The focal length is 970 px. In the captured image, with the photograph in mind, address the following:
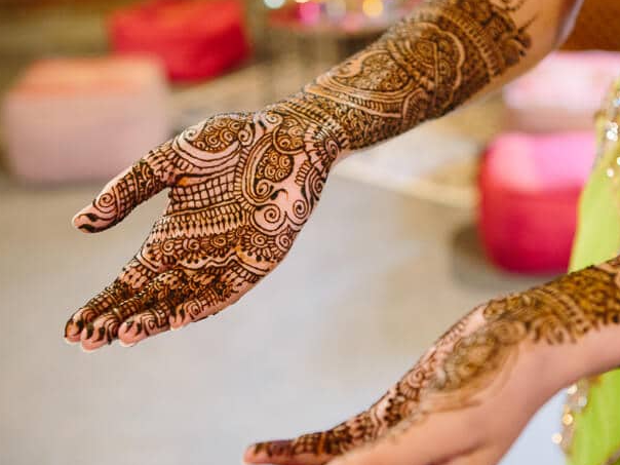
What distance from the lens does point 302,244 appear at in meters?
2.93

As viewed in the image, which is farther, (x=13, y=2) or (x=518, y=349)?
(x=13, y=2)

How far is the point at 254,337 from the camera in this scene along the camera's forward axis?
2460 mm

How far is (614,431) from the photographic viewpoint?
2.74 ft

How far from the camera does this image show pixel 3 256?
299 cm

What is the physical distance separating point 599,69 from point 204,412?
71.7 inches

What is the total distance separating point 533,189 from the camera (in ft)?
8.23

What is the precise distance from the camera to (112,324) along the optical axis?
0.64 metres

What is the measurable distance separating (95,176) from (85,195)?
0.38ft

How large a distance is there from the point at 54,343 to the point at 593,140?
1.56 metres

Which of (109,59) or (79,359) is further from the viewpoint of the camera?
(109,59)

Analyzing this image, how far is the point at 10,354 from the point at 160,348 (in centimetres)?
37

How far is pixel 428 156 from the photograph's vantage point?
3.54 metres

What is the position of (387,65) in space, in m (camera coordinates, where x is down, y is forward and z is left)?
(-0.14, 0.81, -0.06)

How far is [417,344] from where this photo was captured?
237cm

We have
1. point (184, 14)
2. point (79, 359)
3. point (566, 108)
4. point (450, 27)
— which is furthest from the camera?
point (184, 14)

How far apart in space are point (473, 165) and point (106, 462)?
185cm

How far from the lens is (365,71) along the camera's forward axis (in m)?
0.81

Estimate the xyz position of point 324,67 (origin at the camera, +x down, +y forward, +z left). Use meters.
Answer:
(-0.76, 4.47, -0.07)

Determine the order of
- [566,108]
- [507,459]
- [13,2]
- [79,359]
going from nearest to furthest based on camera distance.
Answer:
1. [507,459]
2. [79,359]
3. [566,108]
4. [13,2]

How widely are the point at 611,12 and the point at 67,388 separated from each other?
1548mm

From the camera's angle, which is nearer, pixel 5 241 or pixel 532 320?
pixel 532 320

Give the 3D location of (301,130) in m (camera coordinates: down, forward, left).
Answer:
(-0.08, 0.74, 0.01)
